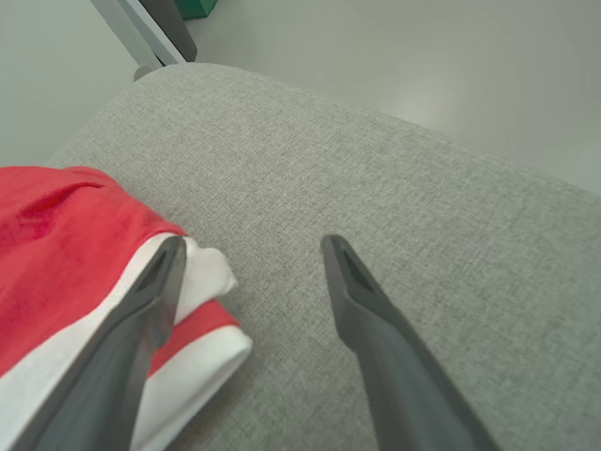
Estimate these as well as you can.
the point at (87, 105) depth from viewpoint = 17.9 inches
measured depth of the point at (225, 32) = 45.8 inches
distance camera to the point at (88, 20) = 15.7 inches
